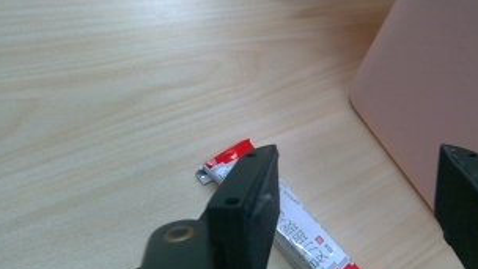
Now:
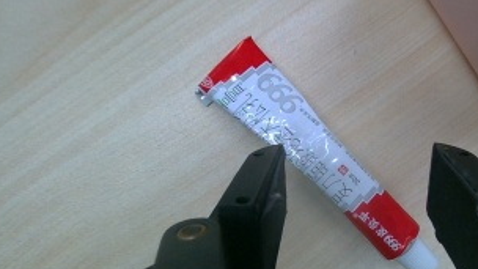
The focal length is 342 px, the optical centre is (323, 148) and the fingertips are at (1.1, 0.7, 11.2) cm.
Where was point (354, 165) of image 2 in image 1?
[328, 238]
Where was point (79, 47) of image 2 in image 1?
[107, 128]
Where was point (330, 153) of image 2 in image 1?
[309, 225]
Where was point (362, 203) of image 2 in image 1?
out of view
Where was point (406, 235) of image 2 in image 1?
out of view
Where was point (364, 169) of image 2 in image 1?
[336, 242]
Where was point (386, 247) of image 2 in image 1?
out of view
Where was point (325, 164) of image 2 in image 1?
[305, 233]
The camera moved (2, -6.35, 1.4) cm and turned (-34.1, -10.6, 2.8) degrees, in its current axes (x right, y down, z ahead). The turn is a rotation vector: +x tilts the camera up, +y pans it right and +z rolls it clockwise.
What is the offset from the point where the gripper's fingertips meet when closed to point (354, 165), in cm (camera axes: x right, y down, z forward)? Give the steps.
Same point in image 1: (328, 238)
Lens distortion: small
With the camera's turn undone = (328, 238) rotated by (34.1, 10.6, -2.8) degrees = (394, 25)
Disparity in y = 25 - 165 = -140 px
Pixels from centre = 25 - 148 = -123 px
Depth = (focal length × move down - pixels from centre × move ahead) / disparity = (342 × (-6.35) - (-123) × 1.4) / (-140) = (-2171.7 - (-172.2)) / (-140) = -1999.5 / (-140) = 14.3 cm
Right of the camera = (x - centre x) × depth / focal length = (354 - 323) × 14.3 / 342 = 1.3 cm
Down from the camera = (y - centre y) × depth / focal length = (165 - 148) × 14.3 / 342 = 0.7 cm
Offset = (right, down, depth) - fingertips = (1.3, 0.7, 14.3) - (1.1, 0.7, 11.2) = (0.2, 0.0, 3.1) cm
Would closing now pinch that exact spot? no
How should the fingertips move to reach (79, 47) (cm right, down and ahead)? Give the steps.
Same point in image 1: (107, 128)
Lens distortion: small
With the camera's turn undone = (107, 128) rotated by (34.1, 10.6, -2.8) degrees = (145, -86)
Disparity in y = -86 - 47 = -133 px
Pixels from centre = -86 - 148 = -234 px
Depth = (focal length × move down - pixels from centre × move ahead) / disparity = (342 × (-6.35) - (-234) × 1.4) / (-133) = (-2171.7 - (-327.6)) / (-133) = -1844.1 / (-133) = 13.9 cm
Right of the camera ≈ -10.1 cm
Down from the camera ≈ -4.1 cm
Offset = (right, down, depth) - fingertips = (-10.1, -4.1, 13.9) - (1.1, 0.7, 11.2) = (-11.2, -4.8, 2.7) cm
Would closing now pinch that exact spot? no
